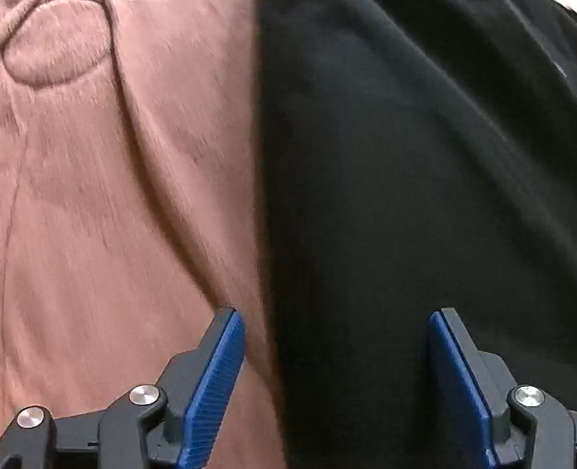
Under 4.7 cm from the camera, the spot at pixel <36, 336>? Answer: no
the depth at the spot at pixel <143, 291>? Use centimeters. Answer: 13.4
Please estimate how far the spot at pixel <36, 336> lies from the spot at pixel <143, 291>. Use centimeters. Answer: 4.3
Give me the direct distance from the spot at pixel <169, 249> to the spot at pixel <260, 248>. Use centimeters. Answer: 3.4
How far off is the spot at pixel <68, 399> from whoever took this picture? Use centimeters. Answer: 11.4
